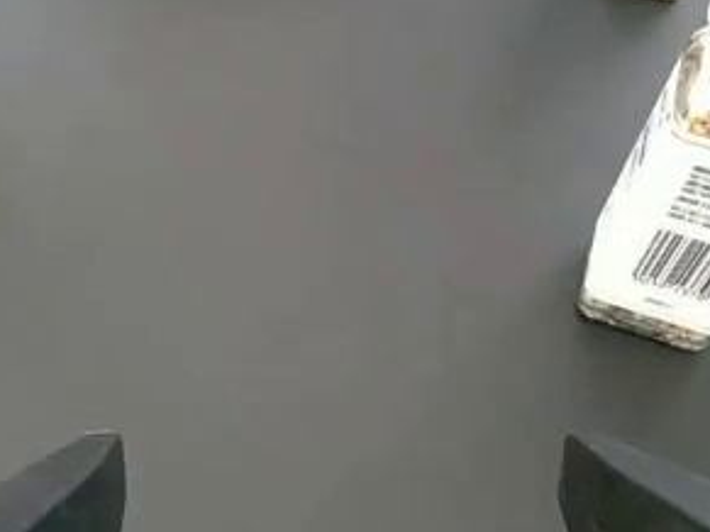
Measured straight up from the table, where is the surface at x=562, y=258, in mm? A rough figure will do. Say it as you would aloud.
Zero millimetres.
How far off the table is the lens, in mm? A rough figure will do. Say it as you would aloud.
One hundred ninety-three millimetres.
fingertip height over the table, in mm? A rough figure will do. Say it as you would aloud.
Ninety-four millimetres.
